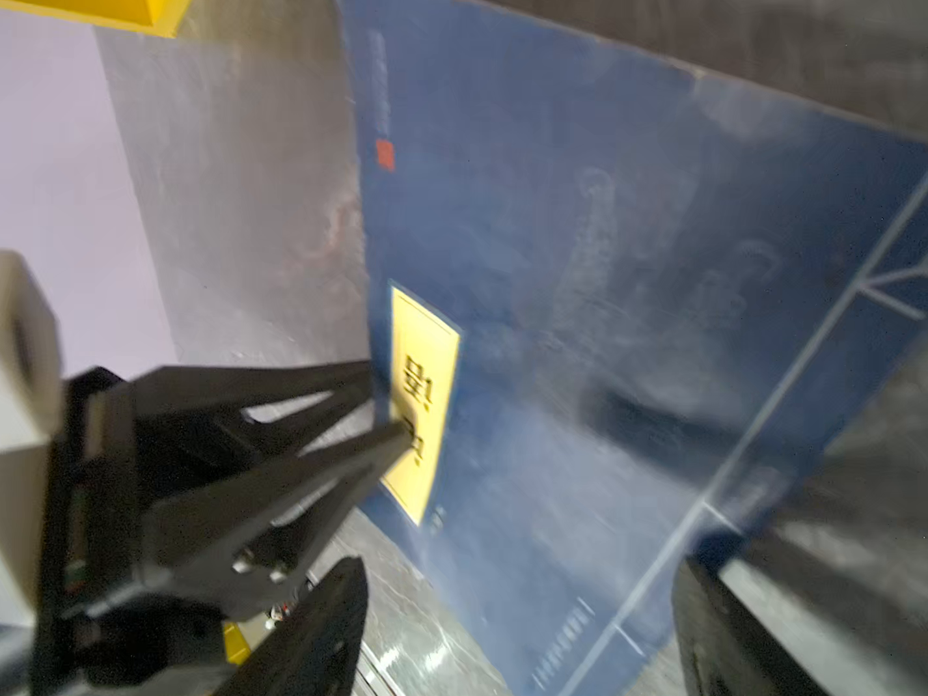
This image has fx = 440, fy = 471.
If the gripper moves right, does it get farther from the blue board seen at [687, 252]?
Answer: nope
Is the gripper situated to the left of the yellow label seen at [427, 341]?
Answer: nope
The blue board seen at [687, 252] doesn't move, so does the yellow label have to travel farther from the camera or closer to the camera to get to it?
Answer: closer
